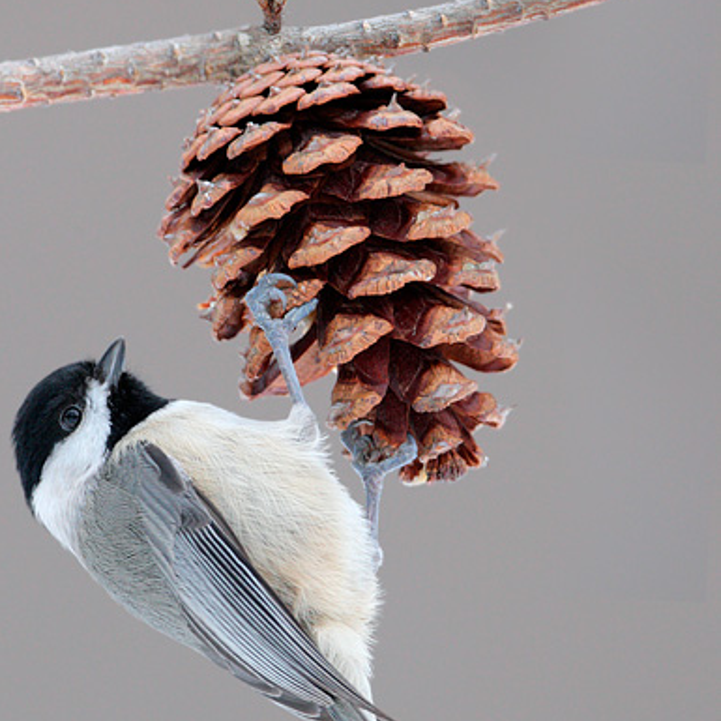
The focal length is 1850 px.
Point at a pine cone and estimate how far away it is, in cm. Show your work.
Position in the image: (351, 248)
Endpoints: (250, 72), (474, 465)
Span in the image = √((474 − 250)² + (465 − 72)²) = 452 px
Physical span ≈ 7.3 cm
Distance = focal length × physical span / span in the image = 1850 × 7.3 / 452 = 29.9 cm
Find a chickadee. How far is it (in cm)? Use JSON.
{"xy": [223, 549], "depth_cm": 34.9}
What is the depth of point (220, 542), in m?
0.350
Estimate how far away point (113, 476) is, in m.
0.370
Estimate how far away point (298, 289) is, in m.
0.296
